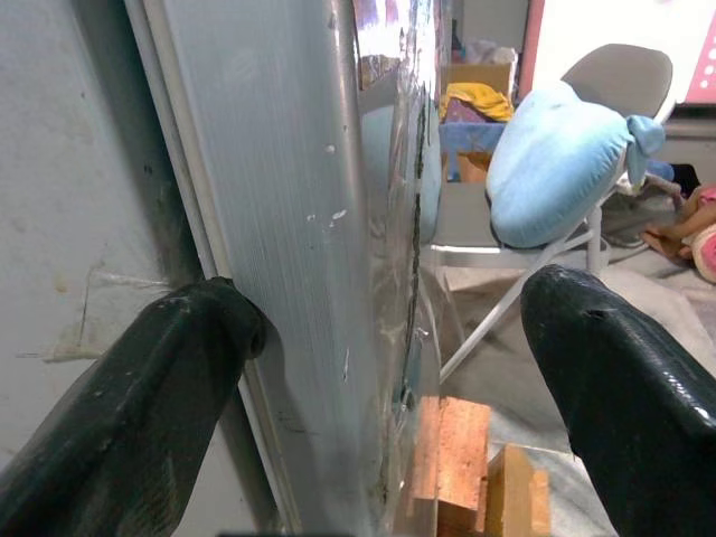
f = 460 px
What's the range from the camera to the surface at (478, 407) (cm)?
~83.7 centimeters.
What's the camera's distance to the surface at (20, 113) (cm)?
~7.9 centimeters.
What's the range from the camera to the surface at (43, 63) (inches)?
~3.0 inches.
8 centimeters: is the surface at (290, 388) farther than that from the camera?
Yes.
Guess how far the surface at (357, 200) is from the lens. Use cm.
~8.4 centimeters.
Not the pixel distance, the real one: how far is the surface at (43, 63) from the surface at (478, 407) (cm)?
~85.8 centimeters.
